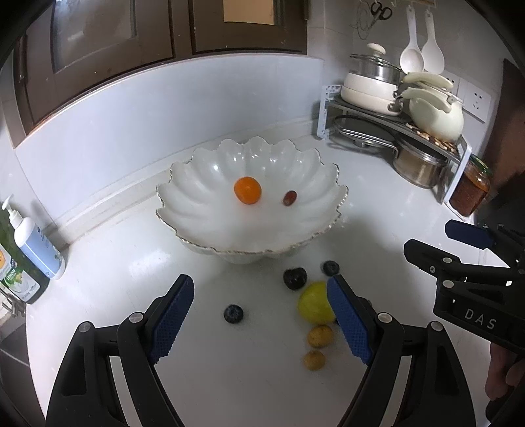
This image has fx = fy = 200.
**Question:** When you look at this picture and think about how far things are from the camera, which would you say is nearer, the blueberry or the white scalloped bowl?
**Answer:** The blueberry.

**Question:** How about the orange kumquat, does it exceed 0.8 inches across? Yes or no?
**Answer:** Yes.

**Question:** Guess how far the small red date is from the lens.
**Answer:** About 13 inches.

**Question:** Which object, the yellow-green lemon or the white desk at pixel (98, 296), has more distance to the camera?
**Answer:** The white desk.

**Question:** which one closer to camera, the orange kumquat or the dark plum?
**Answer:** The dark plum.

